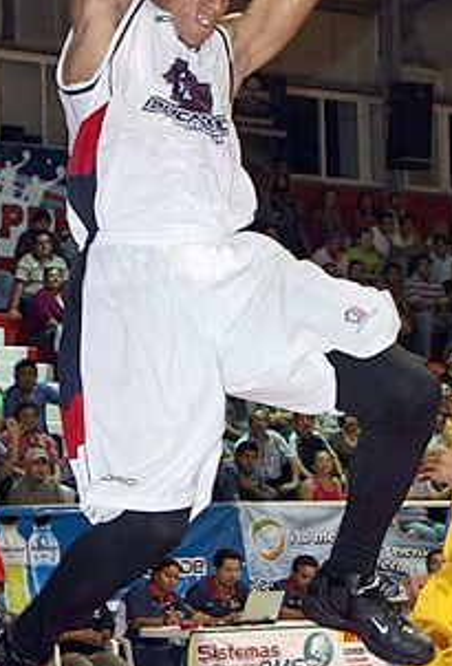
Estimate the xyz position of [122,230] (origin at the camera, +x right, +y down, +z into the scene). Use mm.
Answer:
(-258, -256, 5196)

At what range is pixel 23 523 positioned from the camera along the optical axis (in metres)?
14.9

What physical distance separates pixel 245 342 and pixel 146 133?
1.91 feet

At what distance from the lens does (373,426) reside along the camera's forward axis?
513cm

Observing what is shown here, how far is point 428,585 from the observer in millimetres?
6084

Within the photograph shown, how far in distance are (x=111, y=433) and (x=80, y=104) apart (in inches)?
33.0

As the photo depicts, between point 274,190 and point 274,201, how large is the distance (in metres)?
0.35

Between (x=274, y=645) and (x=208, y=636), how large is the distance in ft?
2.11

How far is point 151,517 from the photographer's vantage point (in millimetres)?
4972

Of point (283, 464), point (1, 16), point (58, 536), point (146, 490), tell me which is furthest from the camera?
point (1, 16)

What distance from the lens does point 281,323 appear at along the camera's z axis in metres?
5.12

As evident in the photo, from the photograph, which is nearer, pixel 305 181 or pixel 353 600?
pixel 353 600

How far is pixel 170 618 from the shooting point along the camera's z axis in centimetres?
1533

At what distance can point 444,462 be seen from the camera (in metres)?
5.49

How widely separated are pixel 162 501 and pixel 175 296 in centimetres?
52

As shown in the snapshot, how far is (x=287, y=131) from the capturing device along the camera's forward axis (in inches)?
1108

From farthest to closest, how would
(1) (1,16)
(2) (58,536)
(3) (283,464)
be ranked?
(1) (1,16) > (3) (283,464) > (2) (58,536)

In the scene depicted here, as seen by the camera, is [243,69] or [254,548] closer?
[243,69]

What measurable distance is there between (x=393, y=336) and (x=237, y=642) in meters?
10.5

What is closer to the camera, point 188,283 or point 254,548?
point 188,283

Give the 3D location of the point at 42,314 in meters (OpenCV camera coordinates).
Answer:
(-1.78, -0.18, 20.28)

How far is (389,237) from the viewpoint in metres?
25.7

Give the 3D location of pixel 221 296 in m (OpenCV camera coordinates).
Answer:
(-0.01, -0.09, 5.13)
